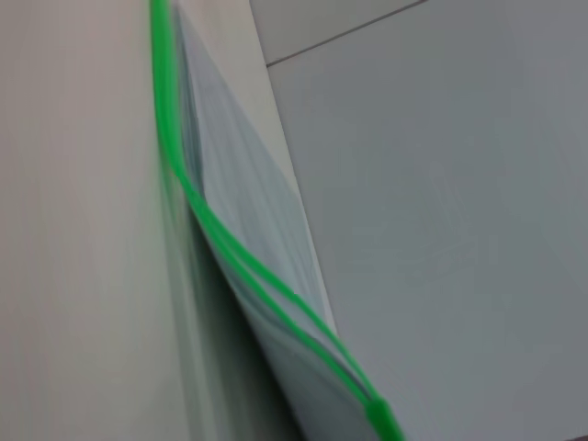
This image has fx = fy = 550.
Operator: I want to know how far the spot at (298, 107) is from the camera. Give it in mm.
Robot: About 508 mm.
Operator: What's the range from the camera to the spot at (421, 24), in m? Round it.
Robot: Its depth is about 0.51 m.
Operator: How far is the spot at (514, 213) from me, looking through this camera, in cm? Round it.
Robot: Somewhere near 43 cm.
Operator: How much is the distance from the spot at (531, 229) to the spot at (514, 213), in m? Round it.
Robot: ~0.02 m
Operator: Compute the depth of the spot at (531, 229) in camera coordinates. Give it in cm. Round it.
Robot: The spot at (531, 229) sits about 43 cm away.
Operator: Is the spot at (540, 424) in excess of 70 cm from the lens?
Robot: No.
